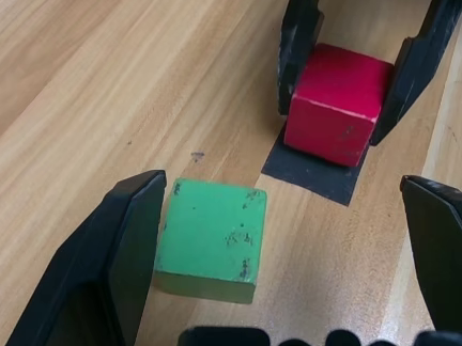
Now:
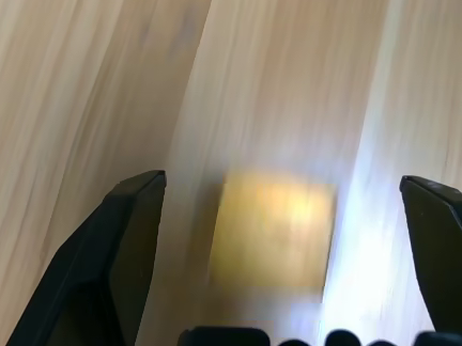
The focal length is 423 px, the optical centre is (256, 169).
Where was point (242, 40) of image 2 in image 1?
[262, 259]
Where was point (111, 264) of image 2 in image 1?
on the gripper
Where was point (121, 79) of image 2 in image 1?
hidden
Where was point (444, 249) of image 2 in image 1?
on the gripper
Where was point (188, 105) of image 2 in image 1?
[200, 314]
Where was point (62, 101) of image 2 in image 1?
hidden
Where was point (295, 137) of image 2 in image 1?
out of view
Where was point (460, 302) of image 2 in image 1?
on the gripper
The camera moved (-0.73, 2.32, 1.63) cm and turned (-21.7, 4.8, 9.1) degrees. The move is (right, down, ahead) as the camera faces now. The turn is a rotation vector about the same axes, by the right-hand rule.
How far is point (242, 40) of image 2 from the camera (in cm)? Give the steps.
In image 1: (262, 259)
Lens distortion: small
With the camera's turn undone = (262, 259) rotated by (21.7, -4.8, -9.1) degrees = (228, 98)
Shift in y = 98 - 40 = 58 px
Pixels from centre = 98 - 169 = -71 px
Depth = (focal length · move down - pixels from centre · move ahead) / shift = (423 · 2.32 - (-71) · 1.63) / 58 = (981.36 - (-115.73)) / 58 = 1097.09 / 58 = 18.9 cm
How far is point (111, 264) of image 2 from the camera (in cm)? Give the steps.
In image 1: it moves with the camera, so can't triangulate
Estimated depth ≈ 7.9 cm
